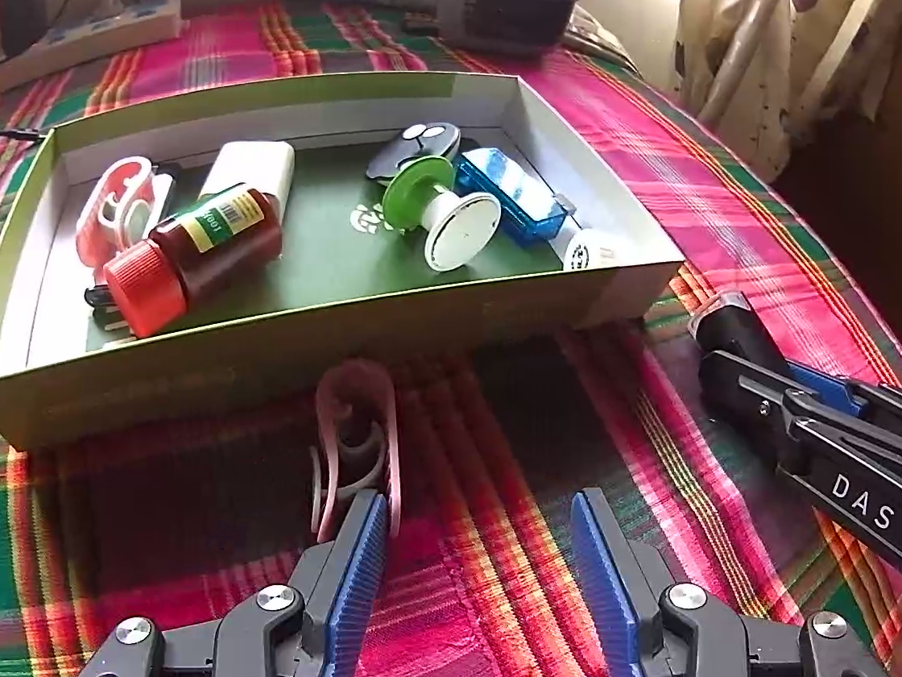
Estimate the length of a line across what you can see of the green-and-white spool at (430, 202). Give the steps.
True size ~ 4.2 cm
Edge pixels: (398, 172), (481, 249)
Size in pixels = sqrt((481 - 398)**2 + (249 - 172)**2) = 113 px
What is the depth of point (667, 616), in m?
0.07
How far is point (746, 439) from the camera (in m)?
0.18
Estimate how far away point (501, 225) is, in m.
0.21
